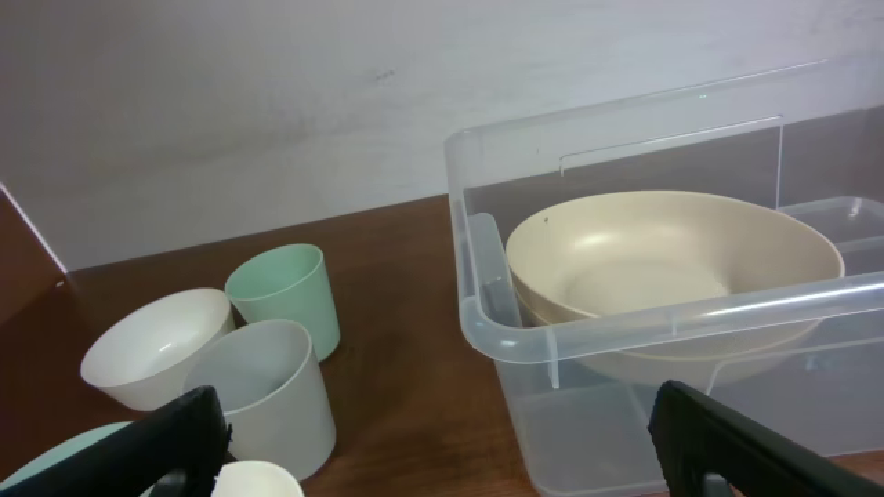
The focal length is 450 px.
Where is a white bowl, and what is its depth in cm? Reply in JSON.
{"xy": [140, 359], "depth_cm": 39.7}
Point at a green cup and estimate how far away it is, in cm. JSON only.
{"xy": [268, 298], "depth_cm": 31.5}
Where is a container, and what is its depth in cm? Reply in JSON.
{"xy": [765, 138], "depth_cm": 38.9}
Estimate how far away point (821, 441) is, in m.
0.221
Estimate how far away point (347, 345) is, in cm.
38.4
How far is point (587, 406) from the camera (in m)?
0.190
